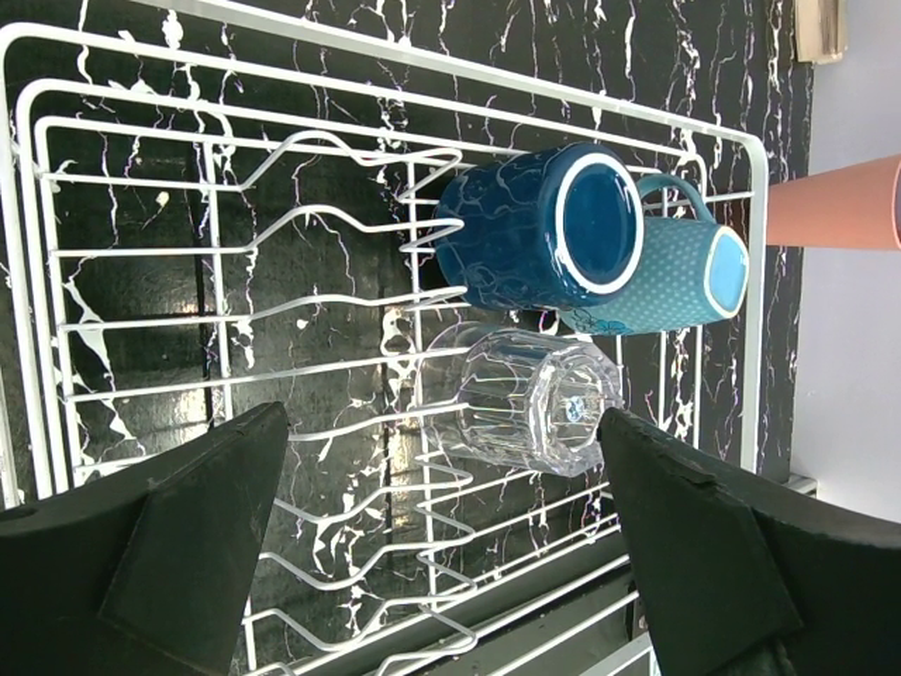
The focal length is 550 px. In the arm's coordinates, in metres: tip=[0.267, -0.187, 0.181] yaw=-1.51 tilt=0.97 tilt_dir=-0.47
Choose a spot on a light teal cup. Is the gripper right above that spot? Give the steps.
Light teal cup: at (690, 280)
Spot straight below the gripper: (254, 358)
Error right in the image: about 0.207 m
Error up in the image: about 0.044 m
Image right, in the arm's axes = (cos(yaw), sin(yaw)) = (cos(-1.51), sin(-1.51)) = (0.061, -0.998)
Image up, in the arm's axes = (-sin(yaw), cos(yaw)) = (0.998, 0.061)
Move = error right * image right + error up * image up = 0.207 * (0.061, -0.998) + 0.044 * (0.998, 0.061) = (0.057, -0.204) m
Target = tip + move = (0.267, -0.187) + (0.057, -0.204) = (0.324, -0.391) m
Length of the move = sqrt(0.057^2 + (-0.204)^2) = 0.212 m
Lined up (within 0.02 m)? 0.212 >= 0.02, so no
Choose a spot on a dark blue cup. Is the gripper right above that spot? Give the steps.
Dark blue cup: at (552, 235)
Spot straight below the gripper: (254, 358)
Error right in the image: about 0.105 m
Error up in the image: about 0.062 m
Image right, in the arm's axes = (cos(yaw), sin(yaw)) = (cos(-1.51), sin(-1.51)) = (0.061, -0.998)
Image up, in the arm's axes = (-sin(yaw), cos(yaw)) = (0.998, 0.061)
Move = error right * image right + error up * image up = 0.105 * (0.061, -0.998) + 0.062 * (0.998, 0.061) = (0.068, -0.101) m
Target = tip + move = (0.267, -0.187) + (0.068, -0.101) = (0.335, -0.288) m
Length of the move = sqrt(0.068^2 + (-0.101)^2) = 0.122 m
Lined up (within 0.02 m)? 0.122 >= 0.02, so no
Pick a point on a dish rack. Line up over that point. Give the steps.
Dish rack: at (408, 162)
Spot straight below the gripper: (254, 358)
Error right in the image: about 0.092 m
Error up in the image: about 0.114 m
Image right, in the arm's axes = (cos(yaw), sin(yaw)) = (cos(-1.51), sin(-1.51)) = (0.061, -0.998)
Image up, in the arm's axes = (-sin(yaw), cos(yaw)) = (0.998, 0.061)
Move = error right * image right + error up * image up = 0.092 * (0.061, -0.998) + 0.114 * (0.998, 0.061) = (0.119, -0.085) m
Target = tip + move = (0.267, -0.187) + (0.119, -0.085) = (0.386, -0.272) m
Length of the move = sqrt(0.119^2 + (-0.085)^2) = 0.146 m
Lined up before the move (within 0.02 m)? 0.146 >= 0.02, so no
